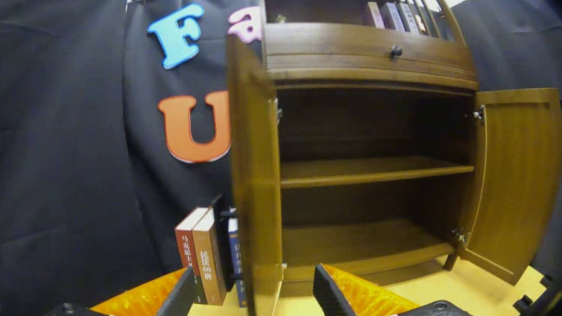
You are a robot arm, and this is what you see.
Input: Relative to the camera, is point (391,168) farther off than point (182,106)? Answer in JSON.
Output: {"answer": false}
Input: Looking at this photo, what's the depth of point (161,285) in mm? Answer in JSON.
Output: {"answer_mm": 105}
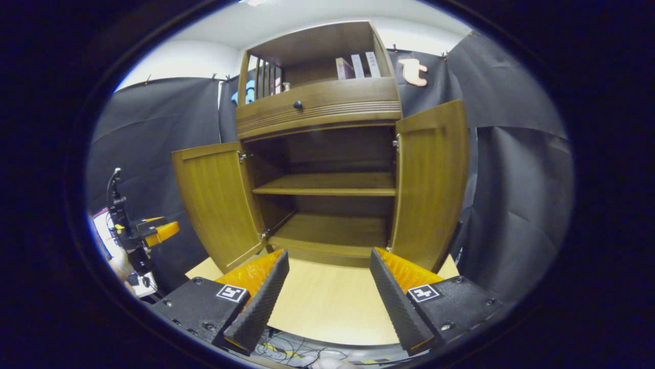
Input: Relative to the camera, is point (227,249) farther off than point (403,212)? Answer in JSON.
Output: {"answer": true}
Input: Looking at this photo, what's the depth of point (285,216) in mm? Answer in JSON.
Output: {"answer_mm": 869}
